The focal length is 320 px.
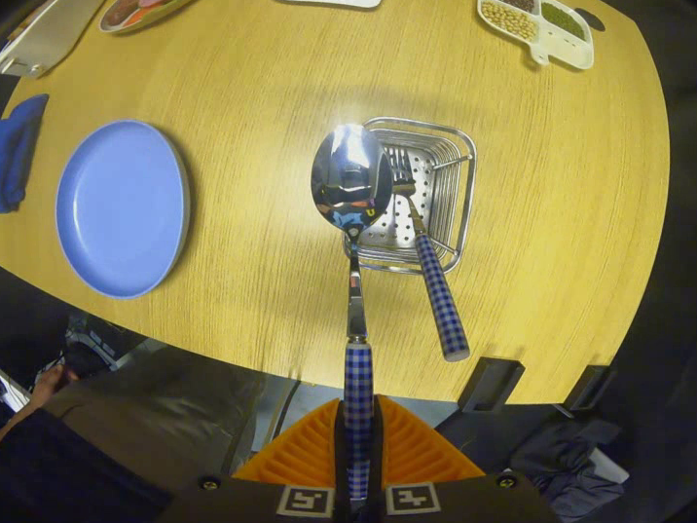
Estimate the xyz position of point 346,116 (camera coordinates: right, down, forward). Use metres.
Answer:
(-0.003, -0.153, 0.265)

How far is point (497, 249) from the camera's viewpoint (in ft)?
0.94

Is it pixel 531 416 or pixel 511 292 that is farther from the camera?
pixel 531 416

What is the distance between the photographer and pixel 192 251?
0.979 ft

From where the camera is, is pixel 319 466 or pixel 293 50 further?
pixel 293 50

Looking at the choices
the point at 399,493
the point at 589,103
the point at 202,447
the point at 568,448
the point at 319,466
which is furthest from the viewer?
the point at 568,448

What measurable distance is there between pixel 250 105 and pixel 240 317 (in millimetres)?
244

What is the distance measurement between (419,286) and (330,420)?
0.20m

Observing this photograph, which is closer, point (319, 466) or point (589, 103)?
point (319, 466)

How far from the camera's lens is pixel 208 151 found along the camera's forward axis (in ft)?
0.91

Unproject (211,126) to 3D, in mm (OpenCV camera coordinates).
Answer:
(-136, -155, 270)

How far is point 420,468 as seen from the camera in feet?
0.26

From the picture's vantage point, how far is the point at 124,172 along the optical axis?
27.4 cm

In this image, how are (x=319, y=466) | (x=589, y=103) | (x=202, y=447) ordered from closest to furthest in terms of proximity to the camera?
(x=319, y=466) → (x=589, y=103) → (x=202, y=447)

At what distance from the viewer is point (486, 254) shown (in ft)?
0.94

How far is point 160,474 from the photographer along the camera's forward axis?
0.23 metres

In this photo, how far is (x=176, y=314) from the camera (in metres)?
0.31

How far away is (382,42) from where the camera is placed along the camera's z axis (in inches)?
9.65

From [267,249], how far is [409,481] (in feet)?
0.85

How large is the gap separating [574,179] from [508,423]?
2.024ft

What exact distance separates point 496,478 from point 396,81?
1.076ft

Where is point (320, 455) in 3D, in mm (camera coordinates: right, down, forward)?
(-10, 74, 88)

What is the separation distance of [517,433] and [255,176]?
794mm
